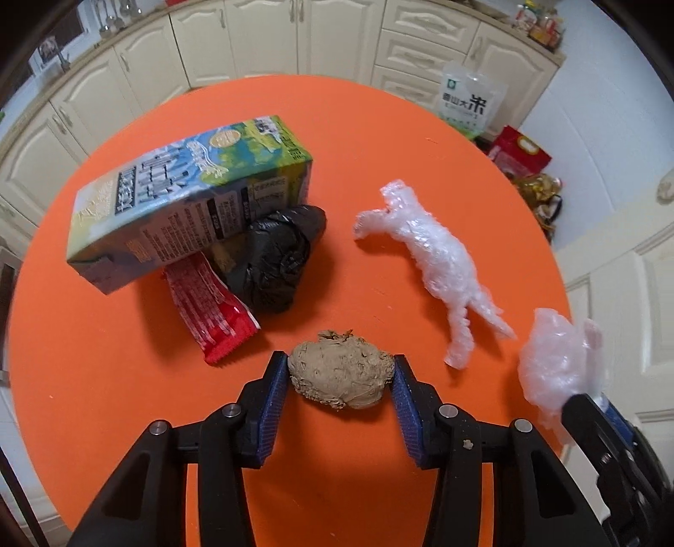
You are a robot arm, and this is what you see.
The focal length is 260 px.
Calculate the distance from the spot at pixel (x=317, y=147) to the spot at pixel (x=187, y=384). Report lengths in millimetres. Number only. 183
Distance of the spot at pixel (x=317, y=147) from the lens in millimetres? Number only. 175
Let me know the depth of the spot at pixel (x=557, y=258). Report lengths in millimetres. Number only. 513
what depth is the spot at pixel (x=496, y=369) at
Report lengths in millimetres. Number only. 137
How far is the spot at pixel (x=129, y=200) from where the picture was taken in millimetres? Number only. 78
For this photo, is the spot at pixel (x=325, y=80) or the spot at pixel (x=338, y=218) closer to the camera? spot at pixel (x=338, y=218)
